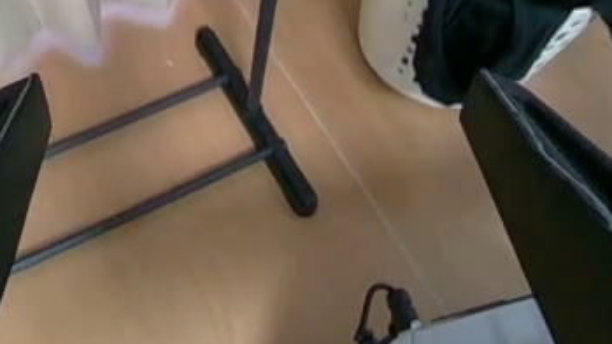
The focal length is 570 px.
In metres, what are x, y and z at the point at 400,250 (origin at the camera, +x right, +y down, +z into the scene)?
(0.143, 0.119, 0.950)

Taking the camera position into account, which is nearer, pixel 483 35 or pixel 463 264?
pixel 483 35

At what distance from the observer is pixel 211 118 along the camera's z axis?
1002 millimetres

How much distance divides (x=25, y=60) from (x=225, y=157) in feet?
1.369

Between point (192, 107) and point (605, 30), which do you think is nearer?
point (192, 107)

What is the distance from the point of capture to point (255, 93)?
93.1 cm

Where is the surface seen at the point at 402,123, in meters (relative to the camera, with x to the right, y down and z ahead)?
(0.167, -0.089, 1.055)

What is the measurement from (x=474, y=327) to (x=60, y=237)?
1.972 feet

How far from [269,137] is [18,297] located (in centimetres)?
46.4

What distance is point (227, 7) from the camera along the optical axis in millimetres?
1120

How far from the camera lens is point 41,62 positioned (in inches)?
39.36

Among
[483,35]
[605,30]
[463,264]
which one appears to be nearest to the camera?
[483,35]

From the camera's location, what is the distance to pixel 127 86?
1005 millimetres

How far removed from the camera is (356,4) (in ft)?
3.844

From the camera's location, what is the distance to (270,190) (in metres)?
0.960

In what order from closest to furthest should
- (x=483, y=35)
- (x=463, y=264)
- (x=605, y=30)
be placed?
1. (x=483, y=35)
2. (x=463, y=264)
3. (x=605, y=30)

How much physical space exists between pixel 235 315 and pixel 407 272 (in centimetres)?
27.3

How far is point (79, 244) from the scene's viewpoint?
86.9cm

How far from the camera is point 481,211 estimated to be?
3.288 feet

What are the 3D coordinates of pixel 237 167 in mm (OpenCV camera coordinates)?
(-115, -9, 953)

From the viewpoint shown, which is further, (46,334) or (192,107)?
(192,107)

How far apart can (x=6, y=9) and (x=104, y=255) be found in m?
0.433

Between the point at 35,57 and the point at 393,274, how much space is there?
73.2cm
